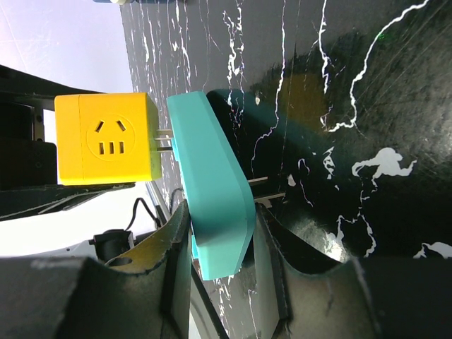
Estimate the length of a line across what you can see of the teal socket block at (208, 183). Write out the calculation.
Physical span ≈ 3.0 cm
Edges: (183, 189), (244, 176)
Span in pixels = √((244 − 183)² + (189 − 176)²) = 62 px
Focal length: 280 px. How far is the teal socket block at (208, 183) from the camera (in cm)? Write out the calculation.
Depth = focal length × physical span / span in pixels = 280 × 3.0 / 62 = 13.5 cm
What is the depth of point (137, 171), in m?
0.180
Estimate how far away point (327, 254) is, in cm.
12.6
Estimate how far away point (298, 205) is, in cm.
13.9
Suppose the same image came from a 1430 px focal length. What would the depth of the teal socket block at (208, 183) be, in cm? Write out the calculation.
Depth = focal length × physical span / span in pixels = 1430 × 3.0 / 62 = 69.2 cm
